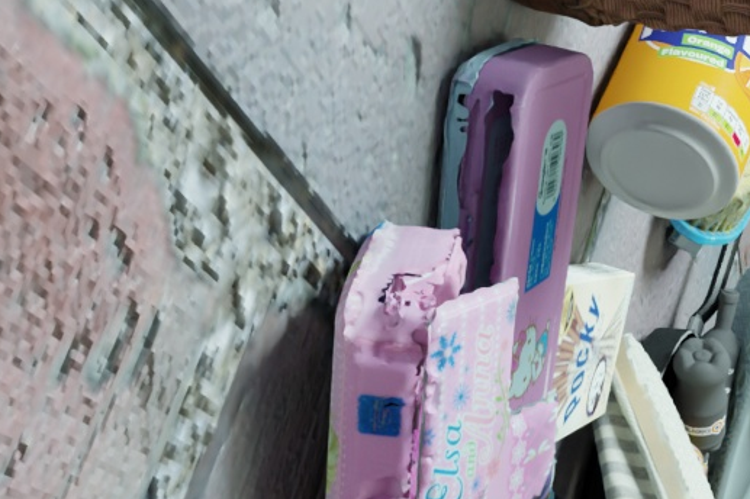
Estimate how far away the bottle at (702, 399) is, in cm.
87.8
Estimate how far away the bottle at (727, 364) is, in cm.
91.6
